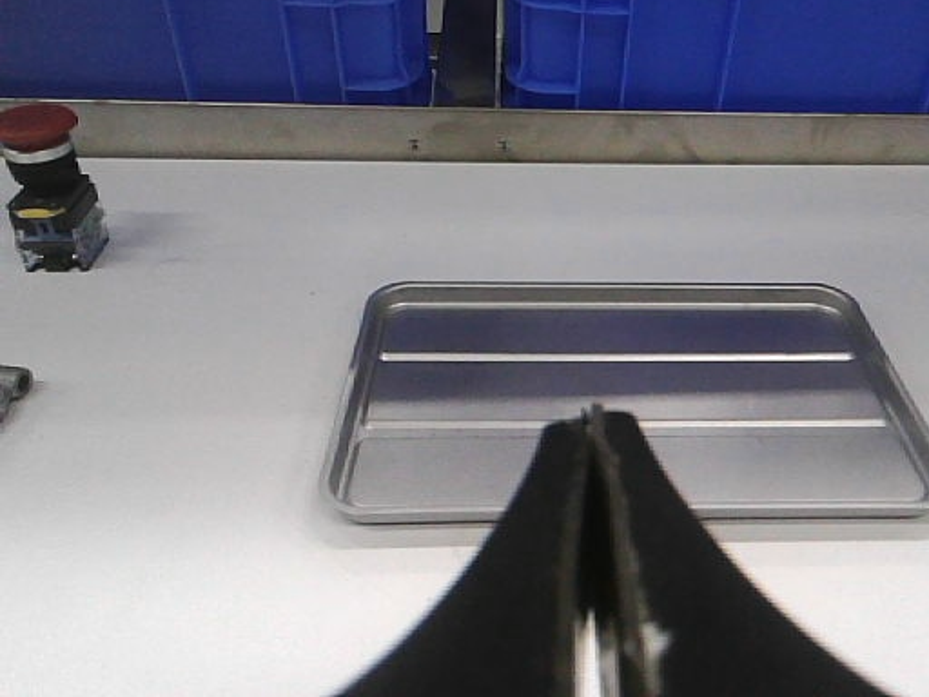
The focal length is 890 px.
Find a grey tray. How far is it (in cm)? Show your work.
Location: (768, 398)
Edge pixels: (342, 402), (911, 402)
Size in the image = 911 − 342 = 569 px
Actual size ≈ 23.7 cm
Depth = focal length × actual size / size in the image = 890 × 23.7 / 569 = 37.1 cm
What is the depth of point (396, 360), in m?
0.40
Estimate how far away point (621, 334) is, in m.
0.42
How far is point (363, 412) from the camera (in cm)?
36.7
